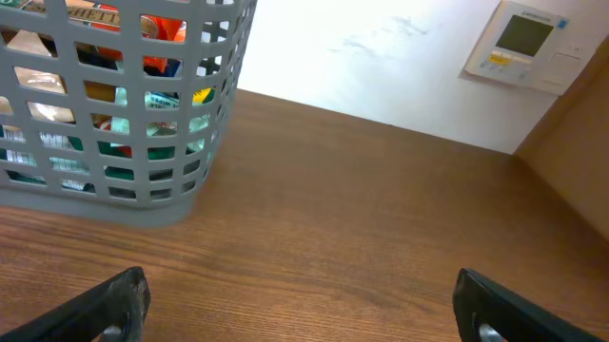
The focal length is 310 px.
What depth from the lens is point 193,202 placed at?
0.325 m

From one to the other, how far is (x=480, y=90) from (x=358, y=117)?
24.5cm

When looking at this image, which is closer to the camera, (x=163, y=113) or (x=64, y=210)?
(x=163, y=113)

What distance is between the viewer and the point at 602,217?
511 mm

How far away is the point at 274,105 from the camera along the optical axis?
57.1 cm

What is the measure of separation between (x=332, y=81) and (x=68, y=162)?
46.5cm

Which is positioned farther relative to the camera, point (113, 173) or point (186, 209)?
point (186, 209)

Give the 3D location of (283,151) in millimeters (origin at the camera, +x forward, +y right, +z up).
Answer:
(454, -27, 27)

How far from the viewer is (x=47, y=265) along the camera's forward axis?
235 millimetres

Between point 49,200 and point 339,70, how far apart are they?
483 mm

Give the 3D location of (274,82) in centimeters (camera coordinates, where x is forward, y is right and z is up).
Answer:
(59.6, -5.2, 16.9)

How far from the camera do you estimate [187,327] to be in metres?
0.225

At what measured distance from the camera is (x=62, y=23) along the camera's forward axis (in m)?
0.159

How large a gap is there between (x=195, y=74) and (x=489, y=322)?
191 mm

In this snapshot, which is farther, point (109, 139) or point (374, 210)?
point (374, 210)

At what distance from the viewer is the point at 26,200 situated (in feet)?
0.863

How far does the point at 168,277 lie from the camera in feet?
0.827
